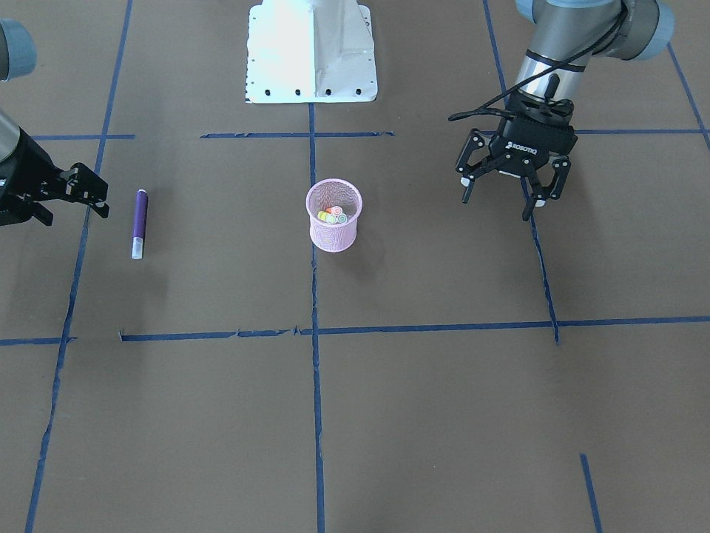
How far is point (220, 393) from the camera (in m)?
0.79
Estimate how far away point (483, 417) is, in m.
0.79
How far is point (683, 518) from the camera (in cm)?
74.6
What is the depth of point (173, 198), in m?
0.93
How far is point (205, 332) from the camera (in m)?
0.83
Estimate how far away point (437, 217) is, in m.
0.93
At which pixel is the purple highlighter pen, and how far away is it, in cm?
(140, 222), 88.8 cm
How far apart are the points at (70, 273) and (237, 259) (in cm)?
27.6
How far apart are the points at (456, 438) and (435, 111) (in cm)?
62.8
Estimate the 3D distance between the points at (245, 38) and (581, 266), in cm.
81.9
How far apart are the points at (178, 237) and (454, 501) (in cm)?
61.4
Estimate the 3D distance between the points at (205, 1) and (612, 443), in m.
1.17
